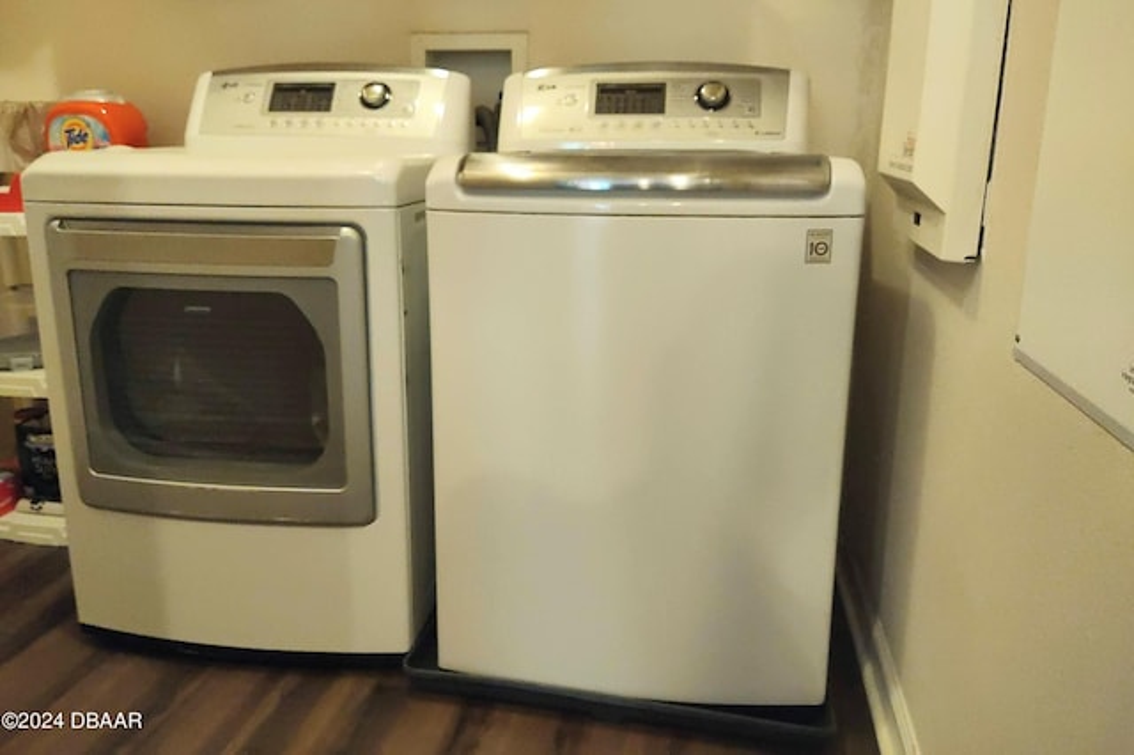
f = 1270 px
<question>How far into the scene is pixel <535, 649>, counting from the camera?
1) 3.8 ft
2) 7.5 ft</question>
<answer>2</answer>
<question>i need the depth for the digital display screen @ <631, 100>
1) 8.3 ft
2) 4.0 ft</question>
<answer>1</answer>
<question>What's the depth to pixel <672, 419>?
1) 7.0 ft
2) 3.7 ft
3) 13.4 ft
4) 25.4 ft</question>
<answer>1</answer>
